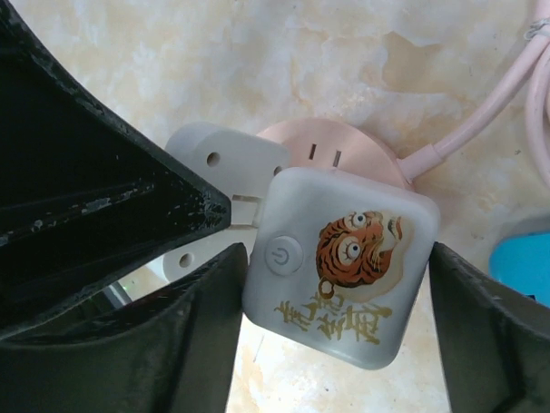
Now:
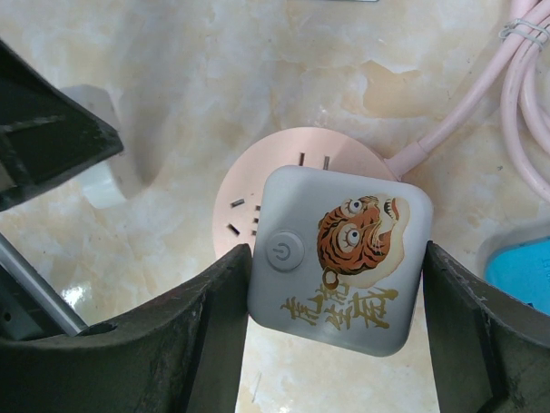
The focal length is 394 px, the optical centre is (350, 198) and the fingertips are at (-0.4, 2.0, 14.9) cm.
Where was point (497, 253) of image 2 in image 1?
[505, 241]
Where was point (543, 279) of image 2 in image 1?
[549, 271]
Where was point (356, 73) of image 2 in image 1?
[377, 44]
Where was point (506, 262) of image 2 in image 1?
[513, 251]
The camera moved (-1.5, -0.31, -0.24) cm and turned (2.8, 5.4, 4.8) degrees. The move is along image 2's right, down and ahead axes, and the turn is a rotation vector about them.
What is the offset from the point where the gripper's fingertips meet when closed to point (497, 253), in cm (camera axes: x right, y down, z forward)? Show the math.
Match in image 1: (505, 241)
Lens distortion: small
With the camera's turn undone = (505, 241) rotated by (-2.8, -5.4, -4.8) degrees = (468, 248)
Disparity in x = 468 - 497 = -29 px
Pixels from centre = 468 - 350 = 118 px
Depth = (focal length * move right - pixels from centre * move ahead) / disparity = (394 * (-1.5) - 118 * (-0.24)) / (-29) = (-591 - (-28.32)) / (-29) = -562.68 / (-29) = 19.4 cm
Right of the camera = (x - centre x) * depth / focal length = (497 - 350) * 19.4 / 394 = 7.2 cm
Down from the camera = (y - centre y) * depth / focal length = (253 - 198) * 19.4 / 394 = 2.7 cm
Offset = (right, down, depth) - fingertips = (7.2, 2.7, 19.4) - (-0.4, 2.0, 14.9) = (7.6, 0.7, 4.5) cm
Would the fingertips close on that exact spot? no
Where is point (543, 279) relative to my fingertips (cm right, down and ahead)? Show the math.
Match in image 1: (549, 271)
Lens distortion: small
With the camera's turn undone = (549, 271) rotated by (-2.8, -5.4, -4.8) degrees = (512, 273)
Disparity in x = 512 - 543 = -31 px
Pixels from centre = 512 - 350 = 162 px
Depth = (focal length * move right - pixels from centre * move ahead) / disparity = (394 * (-1.5) - 162 * (-0.24)) / (-31) = (-591 - (-38.88)) / (-31) = -552.12 / (-31) = 17.8 cm
Right of the camera = (x - centre x) * depth / focal length = (543 - 350) * 17.8 / 394 = 8.7 cm
Down from the camera = (y - centre y) * depth / focal length = (279 - 198) * 17.8 / 394 = 3.7 cm
Offset = (right, down, depth) - fingertips = (8.7, 3.7, 17.8) - (-0.4, 2.0, 14.9) = (9.1, 1.7, 2.9) cm
Would the fingertips close on that exact spot? no
